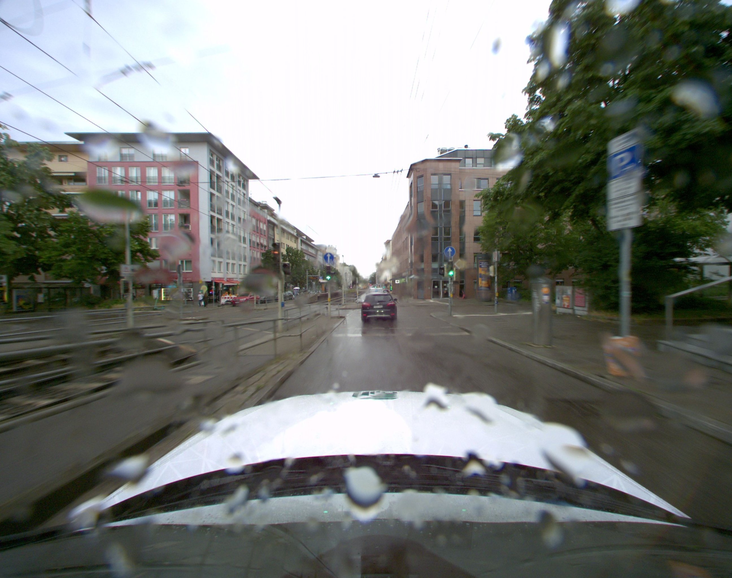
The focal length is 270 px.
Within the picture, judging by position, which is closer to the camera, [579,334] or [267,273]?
[579,334]

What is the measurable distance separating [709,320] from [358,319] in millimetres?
13539

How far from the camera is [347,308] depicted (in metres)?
24.2

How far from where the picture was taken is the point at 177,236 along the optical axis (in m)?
34.6

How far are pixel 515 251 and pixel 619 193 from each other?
2556cm

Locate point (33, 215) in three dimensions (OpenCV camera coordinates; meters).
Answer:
(-32.47, -6.80, 26.34)

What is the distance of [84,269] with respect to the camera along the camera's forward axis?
24.1m

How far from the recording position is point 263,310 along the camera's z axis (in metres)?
23.5

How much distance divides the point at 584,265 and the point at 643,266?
3.04 metres

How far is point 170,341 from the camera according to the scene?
9.13m

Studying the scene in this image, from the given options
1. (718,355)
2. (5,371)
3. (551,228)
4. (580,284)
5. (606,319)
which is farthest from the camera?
(551,228)

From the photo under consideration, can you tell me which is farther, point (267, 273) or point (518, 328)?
point (267, 273)

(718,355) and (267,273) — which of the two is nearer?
(718,355)

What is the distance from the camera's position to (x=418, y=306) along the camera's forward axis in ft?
79.5

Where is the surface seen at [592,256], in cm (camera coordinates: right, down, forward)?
(917, -126, 1136)

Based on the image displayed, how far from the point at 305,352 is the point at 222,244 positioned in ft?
124

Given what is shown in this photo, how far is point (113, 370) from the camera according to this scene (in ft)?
21.4

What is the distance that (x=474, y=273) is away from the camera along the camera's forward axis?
34323mm

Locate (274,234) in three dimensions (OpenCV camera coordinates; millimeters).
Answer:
(-21217, -11456, 60383)

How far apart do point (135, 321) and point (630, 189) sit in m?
16.2

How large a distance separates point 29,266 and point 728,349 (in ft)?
152

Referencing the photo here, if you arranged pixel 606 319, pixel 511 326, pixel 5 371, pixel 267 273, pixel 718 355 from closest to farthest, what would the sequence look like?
pixel 718 355
pixel 5 371
pixel 511 326
pixel 606 319
pixel 267 273

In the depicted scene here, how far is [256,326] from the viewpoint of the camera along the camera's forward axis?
12.7 m
